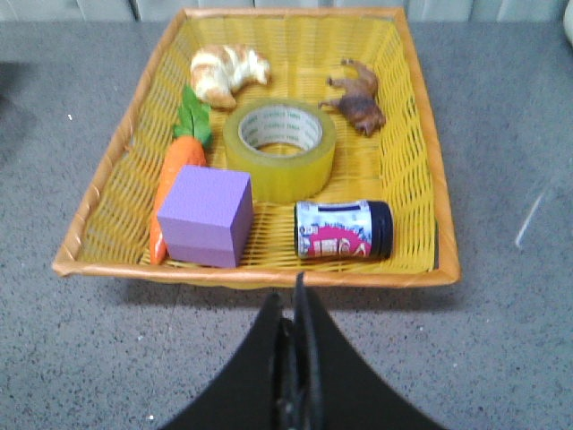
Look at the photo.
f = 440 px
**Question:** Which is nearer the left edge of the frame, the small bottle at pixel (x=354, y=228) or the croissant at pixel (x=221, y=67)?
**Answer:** the croissant

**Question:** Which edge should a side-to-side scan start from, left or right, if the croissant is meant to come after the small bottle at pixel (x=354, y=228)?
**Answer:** right

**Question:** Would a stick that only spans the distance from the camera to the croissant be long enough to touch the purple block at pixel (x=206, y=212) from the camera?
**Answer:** yes

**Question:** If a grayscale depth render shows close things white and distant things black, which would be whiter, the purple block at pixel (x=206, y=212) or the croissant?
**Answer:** the purple block

